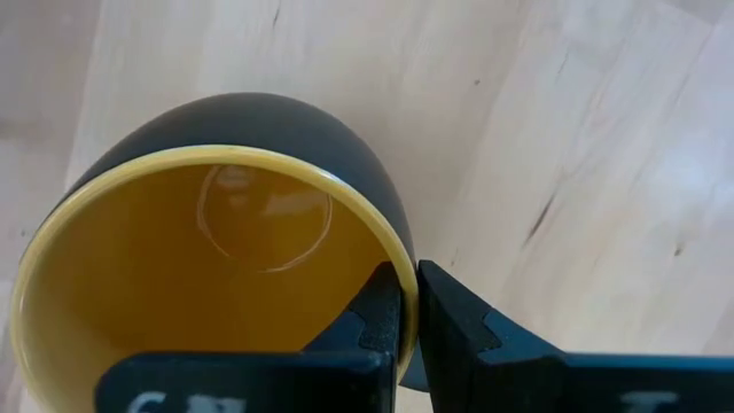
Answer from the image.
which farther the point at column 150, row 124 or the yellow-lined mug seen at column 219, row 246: yellow-lined mug seen at column 219, row 246
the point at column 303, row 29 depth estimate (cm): 18
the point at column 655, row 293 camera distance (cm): 22
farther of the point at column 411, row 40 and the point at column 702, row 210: point at column 702, row 210
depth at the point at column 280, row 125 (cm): 9
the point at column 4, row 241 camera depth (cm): 19
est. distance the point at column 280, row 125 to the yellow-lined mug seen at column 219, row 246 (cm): 9
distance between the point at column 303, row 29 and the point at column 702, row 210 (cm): 24
